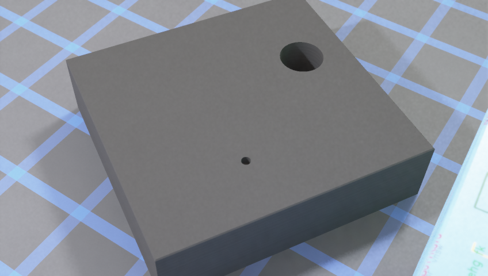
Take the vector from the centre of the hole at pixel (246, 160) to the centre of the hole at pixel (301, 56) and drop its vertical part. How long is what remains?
around 2.8 inches
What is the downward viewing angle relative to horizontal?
around 50 deg
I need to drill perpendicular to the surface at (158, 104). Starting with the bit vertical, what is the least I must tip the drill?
around 0 deg
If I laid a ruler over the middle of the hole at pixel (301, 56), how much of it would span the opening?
around 0.8 inches
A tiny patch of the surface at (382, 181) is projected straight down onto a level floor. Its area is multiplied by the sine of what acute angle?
around 0 deg
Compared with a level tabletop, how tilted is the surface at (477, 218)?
around 0 deg
